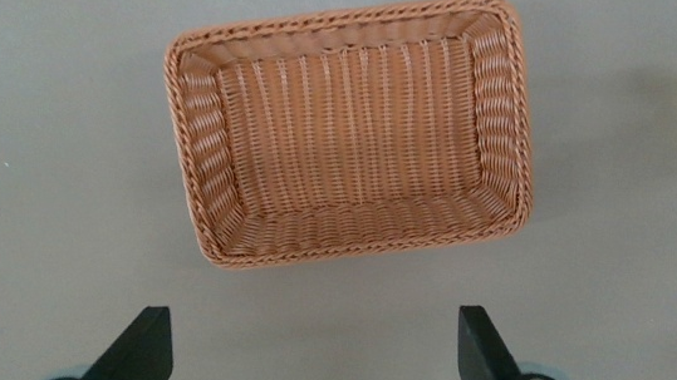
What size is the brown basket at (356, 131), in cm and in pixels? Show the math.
True size ~ 33.4 cm
Opposite edges: (179, 152), (526, 112)
Size in pixels = sqrt((526 - 179)**2 + (152 - 112)**2) = 349 px
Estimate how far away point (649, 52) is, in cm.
52.8
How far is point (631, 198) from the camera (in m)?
0.56
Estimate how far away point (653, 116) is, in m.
0.54
